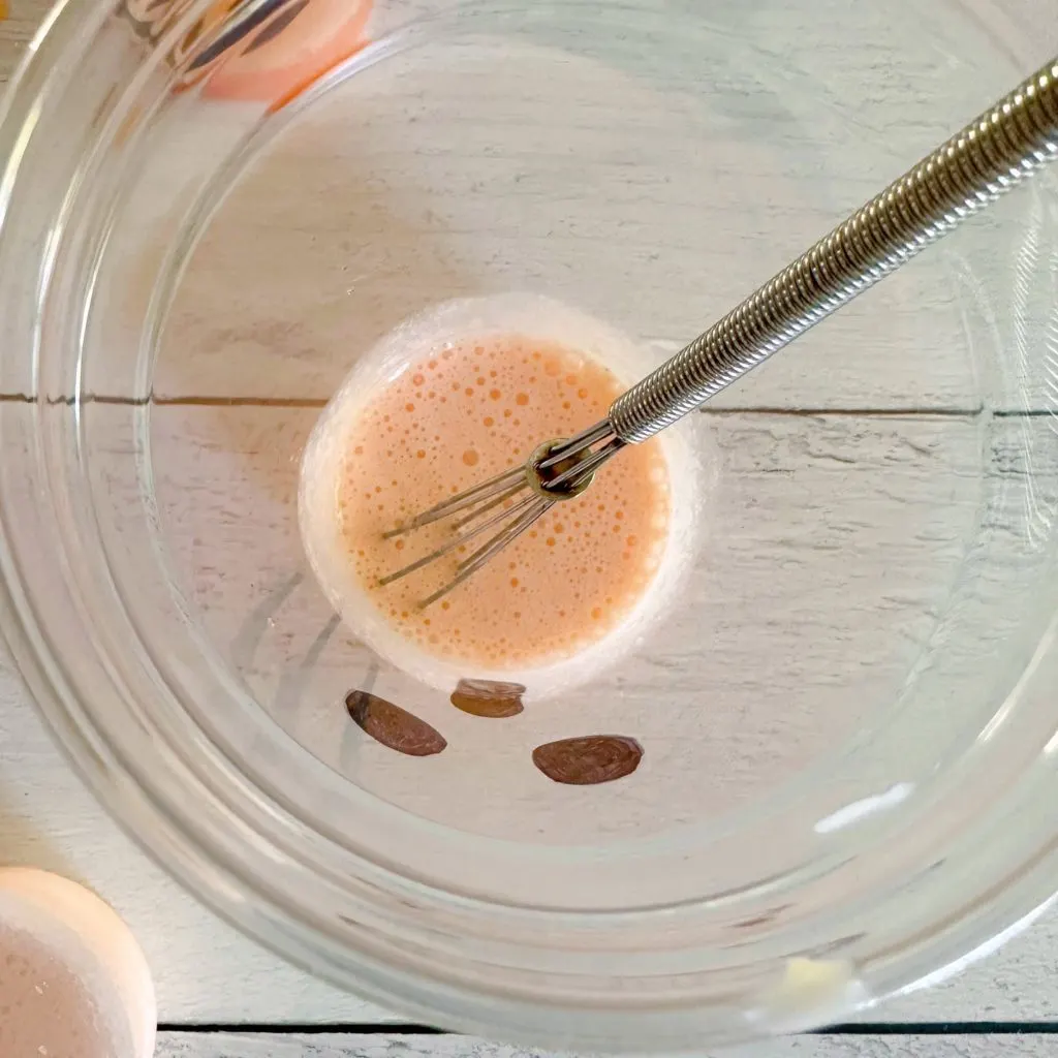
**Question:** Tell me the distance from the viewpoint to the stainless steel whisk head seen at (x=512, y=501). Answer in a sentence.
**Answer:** From the lens, the stainless steel whisk head seen at (x=512, y=501) is about 0.281 metres away.

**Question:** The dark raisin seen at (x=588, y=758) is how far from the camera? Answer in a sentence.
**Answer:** The depth at the dark raisin seen at (x=588, y=758) is 0.267 metres.

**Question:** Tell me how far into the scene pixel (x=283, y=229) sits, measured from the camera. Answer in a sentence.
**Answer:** Looking through the camera, pixel (x=283, y=229) is about 0.264 metres away.

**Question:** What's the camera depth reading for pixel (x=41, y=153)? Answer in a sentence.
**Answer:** From the look of it, pixel (x=41, y=153) is 0.245 metres from the camera.

